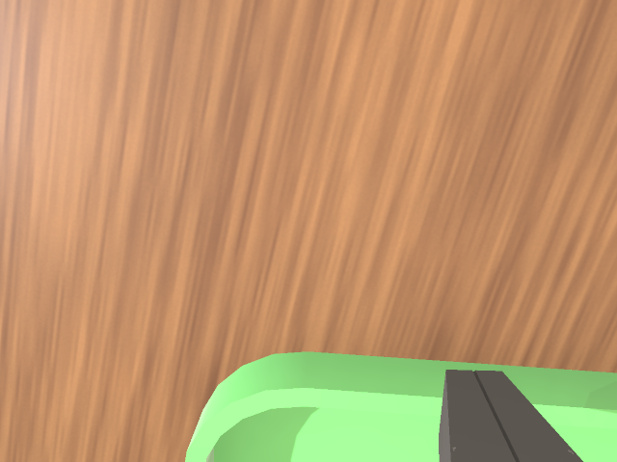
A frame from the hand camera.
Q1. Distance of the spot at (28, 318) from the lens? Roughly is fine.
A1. about 15 centimetres

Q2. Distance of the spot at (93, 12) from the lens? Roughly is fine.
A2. about 13 centimetres

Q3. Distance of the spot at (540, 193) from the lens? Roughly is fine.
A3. about 13 centimetres

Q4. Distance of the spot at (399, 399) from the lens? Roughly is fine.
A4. about 13 centimetres

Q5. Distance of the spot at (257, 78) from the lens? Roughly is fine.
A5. about 13 centimetres

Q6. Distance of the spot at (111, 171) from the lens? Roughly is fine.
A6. about 14 centimetres

